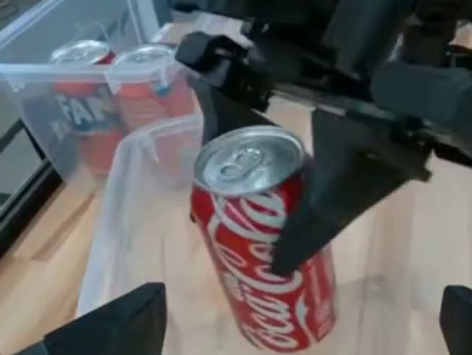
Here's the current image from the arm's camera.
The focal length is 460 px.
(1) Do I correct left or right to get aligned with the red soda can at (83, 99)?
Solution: left
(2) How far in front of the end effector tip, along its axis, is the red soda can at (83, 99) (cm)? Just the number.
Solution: 29.5
